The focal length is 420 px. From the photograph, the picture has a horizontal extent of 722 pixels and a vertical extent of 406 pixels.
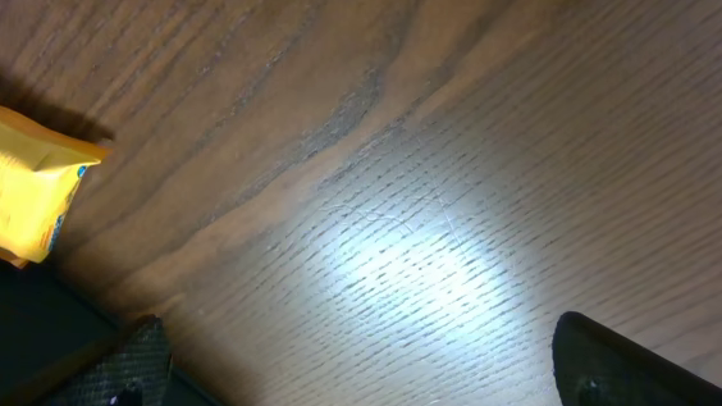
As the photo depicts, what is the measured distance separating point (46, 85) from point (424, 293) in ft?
0.61

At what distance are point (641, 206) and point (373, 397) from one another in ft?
0.54

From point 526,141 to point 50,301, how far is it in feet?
0.75

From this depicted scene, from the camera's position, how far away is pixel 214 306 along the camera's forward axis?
0.21 meters

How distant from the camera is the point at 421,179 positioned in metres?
0.17

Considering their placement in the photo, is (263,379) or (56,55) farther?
(263,379)

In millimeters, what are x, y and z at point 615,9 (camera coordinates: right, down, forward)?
(87, -67, 141)

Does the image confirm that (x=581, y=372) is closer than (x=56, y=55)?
Yes

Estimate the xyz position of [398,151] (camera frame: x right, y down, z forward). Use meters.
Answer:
(0.015, -0.021, 0.169)

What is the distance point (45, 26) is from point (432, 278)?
0.19 m

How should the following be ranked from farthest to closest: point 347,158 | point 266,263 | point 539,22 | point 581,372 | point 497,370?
point 497,370
point 266,263
point 347,158
point 539,22
point 581,372

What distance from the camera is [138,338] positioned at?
0.272 feet

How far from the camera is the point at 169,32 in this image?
5.99 inches

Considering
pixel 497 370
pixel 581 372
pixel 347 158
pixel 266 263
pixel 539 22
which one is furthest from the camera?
pixel 497 370

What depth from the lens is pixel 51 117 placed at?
16.9cm

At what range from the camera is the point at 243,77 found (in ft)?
0.52

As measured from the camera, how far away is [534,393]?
0.739 ft

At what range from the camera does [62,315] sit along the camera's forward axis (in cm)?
19.6

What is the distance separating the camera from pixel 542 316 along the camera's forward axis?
0.20 m

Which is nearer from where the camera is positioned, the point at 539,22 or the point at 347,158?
the point at 539,22

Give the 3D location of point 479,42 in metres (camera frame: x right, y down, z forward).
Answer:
(0.043, -0.058, 0.148)

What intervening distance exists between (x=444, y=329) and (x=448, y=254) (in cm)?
4.5

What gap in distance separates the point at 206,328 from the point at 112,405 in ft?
0.49
